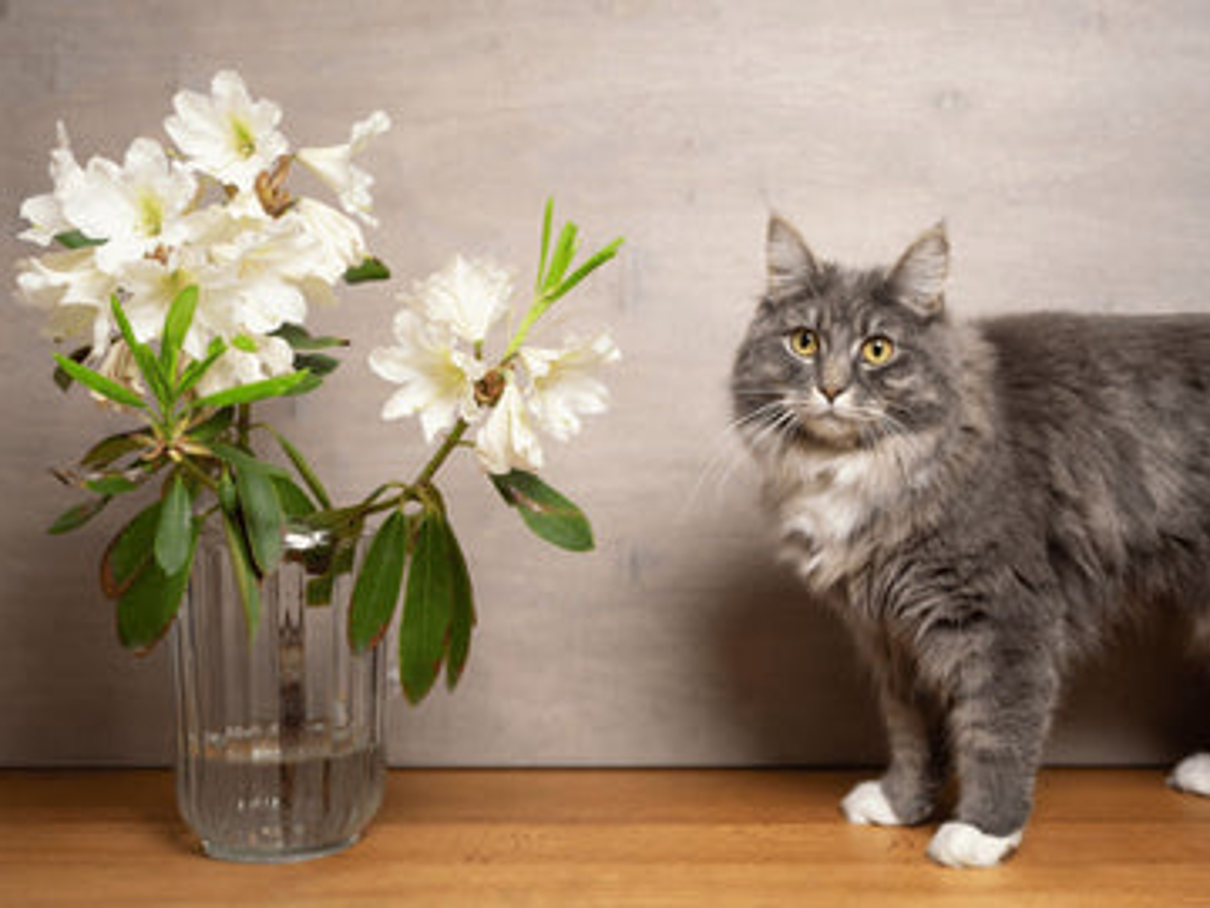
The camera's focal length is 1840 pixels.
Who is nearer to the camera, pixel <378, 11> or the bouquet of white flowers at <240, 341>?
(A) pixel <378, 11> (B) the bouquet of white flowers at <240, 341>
B

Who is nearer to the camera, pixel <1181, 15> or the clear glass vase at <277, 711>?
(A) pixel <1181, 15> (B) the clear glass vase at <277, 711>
B

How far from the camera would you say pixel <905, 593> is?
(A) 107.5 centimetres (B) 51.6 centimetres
A

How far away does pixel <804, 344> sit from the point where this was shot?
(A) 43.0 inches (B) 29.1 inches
A

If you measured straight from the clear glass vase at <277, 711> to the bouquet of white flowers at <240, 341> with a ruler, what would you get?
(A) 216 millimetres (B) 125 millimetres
A

